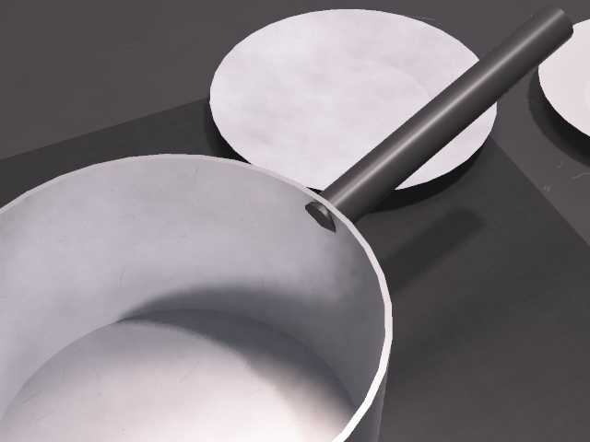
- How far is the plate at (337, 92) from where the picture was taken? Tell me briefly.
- 743 mm or so.
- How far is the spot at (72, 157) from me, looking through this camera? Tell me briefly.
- 705 mm, roughly.
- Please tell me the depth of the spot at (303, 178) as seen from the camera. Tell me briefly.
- Around 668 mm.
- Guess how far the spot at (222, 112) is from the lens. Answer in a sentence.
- I'd estimate 710 mm.
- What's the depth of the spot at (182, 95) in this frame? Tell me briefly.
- Estimated at 749 mm.
